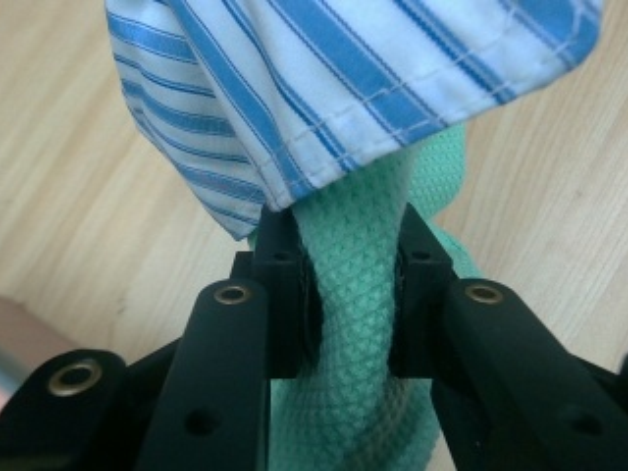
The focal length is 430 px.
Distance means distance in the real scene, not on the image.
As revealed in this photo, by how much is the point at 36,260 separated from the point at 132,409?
250 mm

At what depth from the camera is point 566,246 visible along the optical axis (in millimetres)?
216

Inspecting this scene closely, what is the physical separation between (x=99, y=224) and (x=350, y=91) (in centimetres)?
24.5

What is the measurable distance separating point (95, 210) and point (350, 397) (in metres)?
0.24

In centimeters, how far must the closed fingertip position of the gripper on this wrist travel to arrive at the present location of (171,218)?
17.1

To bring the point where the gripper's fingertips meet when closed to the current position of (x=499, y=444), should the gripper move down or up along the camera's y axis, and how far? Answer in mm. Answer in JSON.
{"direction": "down", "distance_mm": 26}

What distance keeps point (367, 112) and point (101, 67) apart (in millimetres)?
288

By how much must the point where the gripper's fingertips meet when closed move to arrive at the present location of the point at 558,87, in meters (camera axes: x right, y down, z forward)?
(0.126, -0.083, 0.122)

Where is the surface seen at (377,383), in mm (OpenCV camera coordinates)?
(12, 28, 82)

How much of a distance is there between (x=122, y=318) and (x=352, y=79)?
0.23m

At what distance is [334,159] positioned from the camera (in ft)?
0.21

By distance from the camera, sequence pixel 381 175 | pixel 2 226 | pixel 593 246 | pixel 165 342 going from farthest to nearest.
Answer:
pixel 2 226 → pixel 165 342 → pixel 593 246 → pixel 381 175

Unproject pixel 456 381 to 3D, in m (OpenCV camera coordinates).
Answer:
(0.024, 0.025, 0.074)

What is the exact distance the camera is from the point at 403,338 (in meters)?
0.08

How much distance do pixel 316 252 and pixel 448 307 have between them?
27 mm

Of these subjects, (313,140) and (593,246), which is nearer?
(313,140)

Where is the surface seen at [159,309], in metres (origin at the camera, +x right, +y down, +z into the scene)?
(-0.089, 0.043, 0.244)

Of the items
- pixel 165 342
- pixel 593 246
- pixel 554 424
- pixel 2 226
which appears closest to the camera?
pixel 554 424

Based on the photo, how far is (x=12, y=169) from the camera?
0.28 meters

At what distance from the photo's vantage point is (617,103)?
0.23 meters

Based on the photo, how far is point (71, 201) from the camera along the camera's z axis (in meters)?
0.27

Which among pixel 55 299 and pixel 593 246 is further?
pixel 55 299

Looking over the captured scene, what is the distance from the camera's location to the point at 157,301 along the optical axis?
0.806ft

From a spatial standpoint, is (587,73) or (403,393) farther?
(587,73)

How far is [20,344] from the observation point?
200mm

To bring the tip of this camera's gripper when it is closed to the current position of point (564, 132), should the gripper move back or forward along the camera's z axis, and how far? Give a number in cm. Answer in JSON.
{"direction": "forward", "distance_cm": 11.6}

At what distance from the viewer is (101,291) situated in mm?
253
